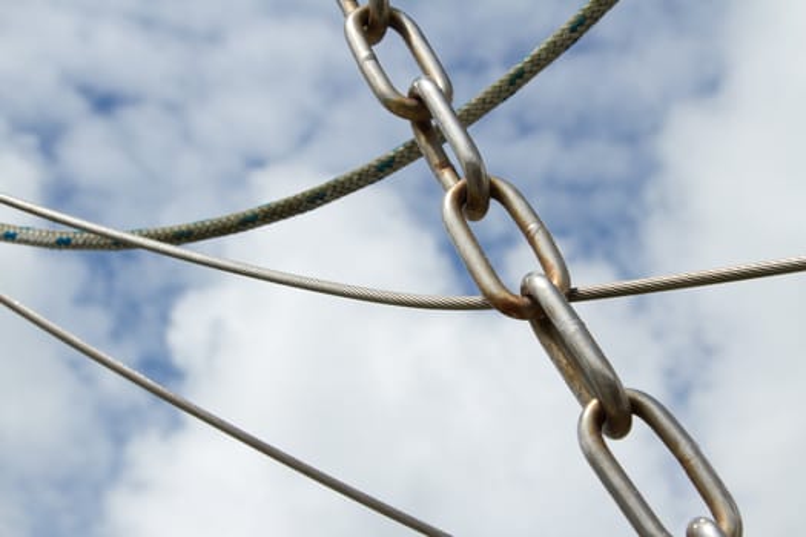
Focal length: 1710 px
Question: Before I go further, how long is the oval chain link at (579, 355)? [centimeters]
Answer: 5

Question: What is the depth value of the oval chain link at (579, 355)? [centimeters]
Answer: 50

